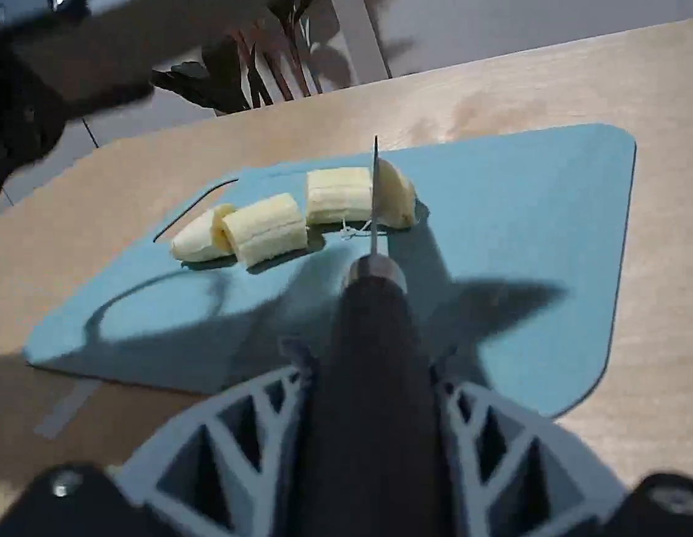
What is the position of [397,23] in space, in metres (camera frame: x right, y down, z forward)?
(0.139, -0.680, 1.619)

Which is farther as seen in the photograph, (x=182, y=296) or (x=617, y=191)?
(x=182, y=296)

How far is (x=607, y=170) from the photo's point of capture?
0.834 ft

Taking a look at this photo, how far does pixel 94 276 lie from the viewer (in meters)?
0.357

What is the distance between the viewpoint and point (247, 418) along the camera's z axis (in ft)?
0.309

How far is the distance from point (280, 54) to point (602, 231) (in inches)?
57.04

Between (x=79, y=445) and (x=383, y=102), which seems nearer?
(x=79, y=445)

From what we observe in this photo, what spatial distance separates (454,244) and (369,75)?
57.06 inches

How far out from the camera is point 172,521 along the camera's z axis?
0.071 metres

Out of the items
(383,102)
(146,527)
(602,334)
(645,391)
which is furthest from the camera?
(383,102)

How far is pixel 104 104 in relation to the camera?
6.50 inches

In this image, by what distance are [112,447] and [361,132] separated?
26.0 centimetres

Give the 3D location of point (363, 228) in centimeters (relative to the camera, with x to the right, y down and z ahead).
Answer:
(0.8, -1.8, 28.2)

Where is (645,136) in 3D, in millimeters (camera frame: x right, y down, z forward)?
(140, -60, 268)

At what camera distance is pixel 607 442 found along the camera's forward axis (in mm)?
150

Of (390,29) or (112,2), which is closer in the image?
(112,2)

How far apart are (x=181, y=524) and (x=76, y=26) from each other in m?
0.117

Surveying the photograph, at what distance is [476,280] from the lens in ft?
0.737

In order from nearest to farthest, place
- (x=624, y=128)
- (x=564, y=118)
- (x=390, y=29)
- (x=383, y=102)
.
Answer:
(x=624, y=128) < (x=564, y=118) < (x=383, y=102) < (x=390, y=29)

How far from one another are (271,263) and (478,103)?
0.582ft

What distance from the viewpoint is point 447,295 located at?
0.223 metres

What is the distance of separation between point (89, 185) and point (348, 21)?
3.772 ft

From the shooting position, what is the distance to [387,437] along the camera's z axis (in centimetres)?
8.6
